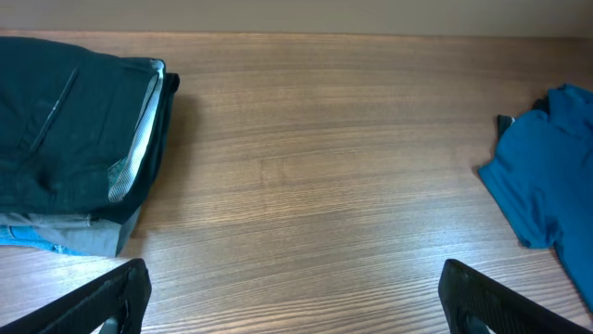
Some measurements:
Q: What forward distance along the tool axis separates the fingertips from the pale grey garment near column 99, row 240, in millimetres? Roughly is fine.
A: 211
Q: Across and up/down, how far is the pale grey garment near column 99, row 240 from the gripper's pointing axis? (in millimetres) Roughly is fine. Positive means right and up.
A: [-236, -163]
